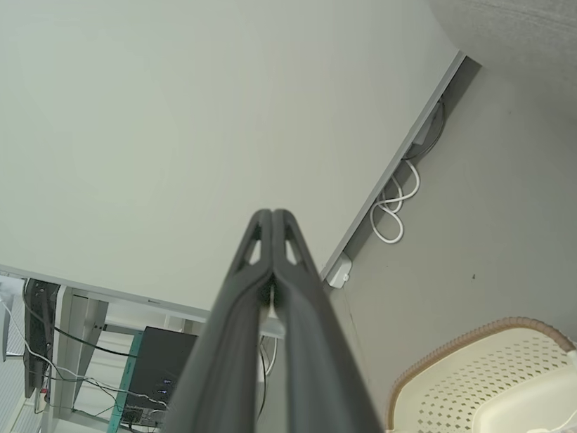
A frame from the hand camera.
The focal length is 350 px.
Query: How far is the surface at column 65, row 180 from where the picture was taken? No need to be exact.
Result: ~73 cm
Query: Would you say the surface at column 518, row 306 lies more than 70 cm from where the camera is?
Result: No
Query: Depth of the surface at column 151, row 288 from the viewer? No need to be exact.
Result: ~94 cm
Query: closest to cam between the surface at column 430, row 37 and the surface at column 379, row 375?
Result: The surface at column 430, row 37
Query: Does the surface at column 86, row 53 appear deeper in the image than the surface at column 559, row 385?
Result: Yes
Query: How far is it from the surface at column 86, row 53 over to the surface at column 559, row 385? No need to be exact.
Result: ~89 cm
Query: Tell me how far it is between the surface at column 151, row 288 and the surface at column 518, row 306. No need to be exact.
Result: ~84 cm
